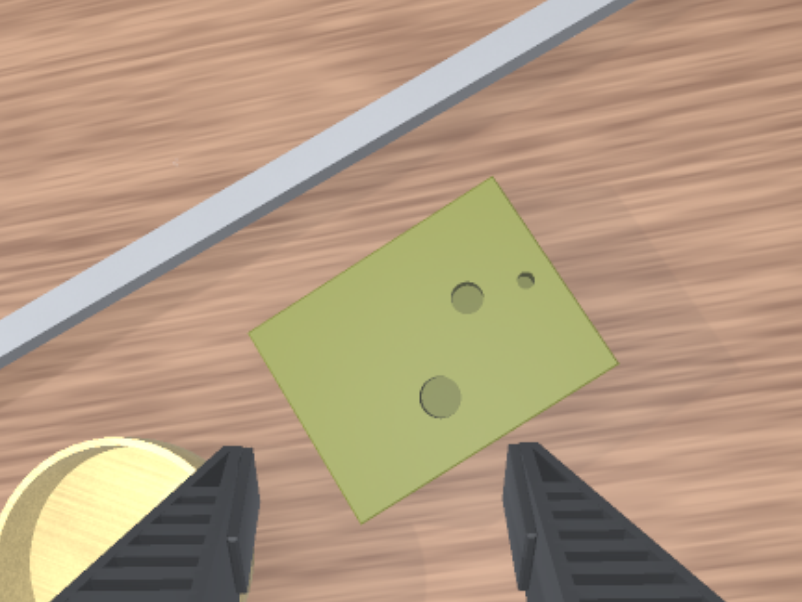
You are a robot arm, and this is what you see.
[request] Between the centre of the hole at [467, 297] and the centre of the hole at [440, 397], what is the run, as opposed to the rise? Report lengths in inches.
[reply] 1.0
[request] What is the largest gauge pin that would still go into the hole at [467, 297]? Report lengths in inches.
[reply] 0.3
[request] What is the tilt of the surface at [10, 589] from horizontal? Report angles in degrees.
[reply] 86
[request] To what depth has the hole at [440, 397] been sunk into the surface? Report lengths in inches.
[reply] 0.3
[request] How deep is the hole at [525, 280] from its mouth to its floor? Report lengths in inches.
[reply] 0.3
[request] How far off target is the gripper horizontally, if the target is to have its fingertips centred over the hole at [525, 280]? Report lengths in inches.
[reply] 1.9
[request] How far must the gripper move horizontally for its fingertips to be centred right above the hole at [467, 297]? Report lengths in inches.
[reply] 1.5
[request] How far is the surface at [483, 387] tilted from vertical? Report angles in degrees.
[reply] 90
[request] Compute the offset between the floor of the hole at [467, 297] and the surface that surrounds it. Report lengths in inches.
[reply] 0.3
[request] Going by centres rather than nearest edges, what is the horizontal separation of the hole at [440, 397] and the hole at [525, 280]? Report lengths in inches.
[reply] 1.3
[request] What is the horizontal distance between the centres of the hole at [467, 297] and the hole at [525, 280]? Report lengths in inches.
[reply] 0.6
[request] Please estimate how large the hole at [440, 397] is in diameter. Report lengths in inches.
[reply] 0.4
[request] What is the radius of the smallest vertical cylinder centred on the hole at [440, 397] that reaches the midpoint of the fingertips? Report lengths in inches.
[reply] 0.6
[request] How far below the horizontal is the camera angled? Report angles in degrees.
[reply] 82
